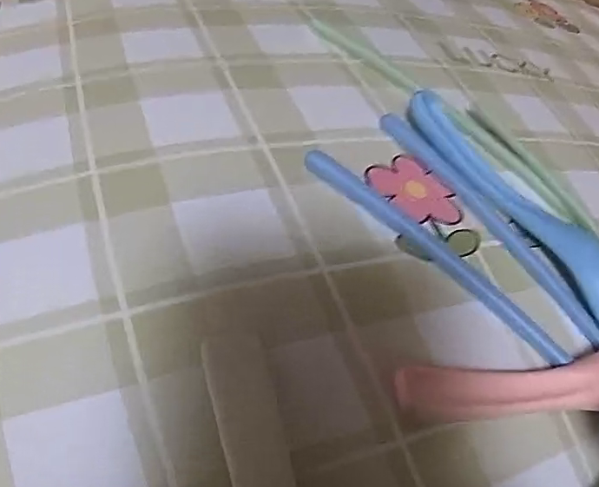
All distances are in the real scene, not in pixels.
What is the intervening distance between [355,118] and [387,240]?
70 millimetres

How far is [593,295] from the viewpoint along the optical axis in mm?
189

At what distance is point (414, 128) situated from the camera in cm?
23.6

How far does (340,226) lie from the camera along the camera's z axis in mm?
191

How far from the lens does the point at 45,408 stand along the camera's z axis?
0.420 ft

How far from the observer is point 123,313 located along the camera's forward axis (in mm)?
151

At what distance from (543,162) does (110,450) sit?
240 millimetres

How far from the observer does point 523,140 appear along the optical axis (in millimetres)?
264

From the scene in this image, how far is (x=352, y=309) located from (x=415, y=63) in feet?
0.570

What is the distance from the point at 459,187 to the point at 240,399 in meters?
0.133

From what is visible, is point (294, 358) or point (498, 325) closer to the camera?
point (294, 358)

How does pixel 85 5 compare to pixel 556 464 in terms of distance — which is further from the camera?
pixel 85 5

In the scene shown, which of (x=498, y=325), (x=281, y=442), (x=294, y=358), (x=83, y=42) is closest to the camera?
(x=281, y=442)

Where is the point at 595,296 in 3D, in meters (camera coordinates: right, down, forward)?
(0.116, 0.015, 0.188)

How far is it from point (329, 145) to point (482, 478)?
14.0 centimetres

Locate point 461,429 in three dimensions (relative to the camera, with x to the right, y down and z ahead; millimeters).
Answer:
(50, 55, 151)

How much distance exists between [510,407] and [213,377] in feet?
0.312

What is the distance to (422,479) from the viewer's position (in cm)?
13.8

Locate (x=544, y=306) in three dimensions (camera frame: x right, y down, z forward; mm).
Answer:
(95, 20, 193)

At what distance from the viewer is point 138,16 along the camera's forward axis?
25.9 centimetres

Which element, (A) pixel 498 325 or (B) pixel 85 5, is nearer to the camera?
(A) pixel 498 325

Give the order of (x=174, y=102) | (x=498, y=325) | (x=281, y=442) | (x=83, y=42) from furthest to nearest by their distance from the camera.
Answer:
(x=83, y=42) → (x=174, y=102) → (x=498, y=325) → (x=281, y=442)

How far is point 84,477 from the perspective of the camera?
119mm
